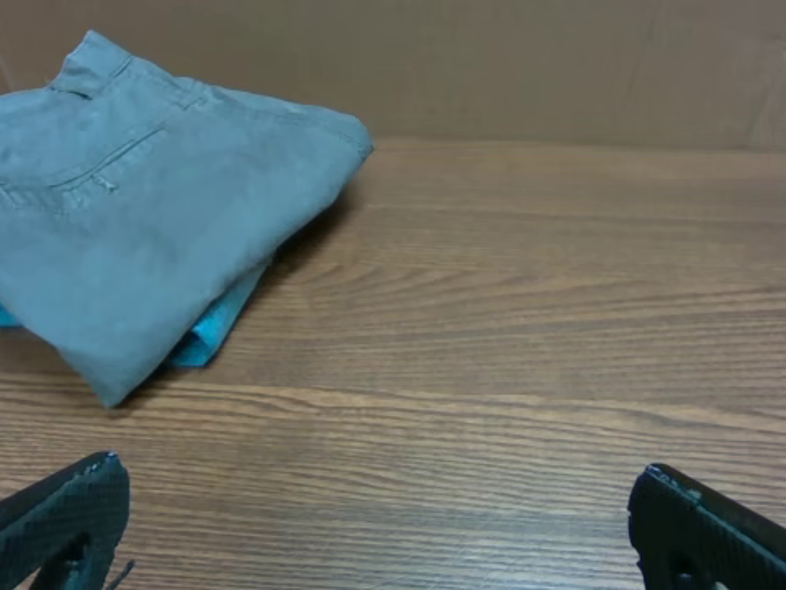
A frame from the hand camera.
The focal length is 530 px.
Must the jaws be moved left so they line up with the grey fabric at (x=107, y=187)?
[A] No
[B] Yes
B
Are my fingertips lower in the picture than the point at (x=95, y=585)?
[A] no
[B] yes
A
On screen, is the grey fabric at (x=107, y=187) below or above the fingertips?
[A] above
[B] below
A
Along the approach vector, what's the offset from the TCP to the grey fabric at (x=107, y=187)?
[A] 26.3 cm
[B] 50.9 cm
A
